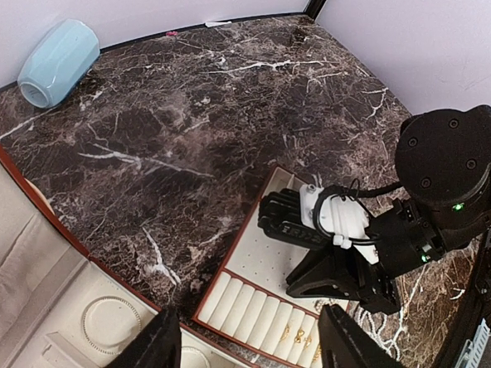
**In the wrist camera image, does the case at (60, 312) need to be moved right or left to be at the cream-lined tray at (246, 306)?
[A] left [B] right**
[B]

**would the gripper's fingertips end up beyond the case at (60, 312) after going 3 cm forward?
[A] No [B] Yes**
[A]

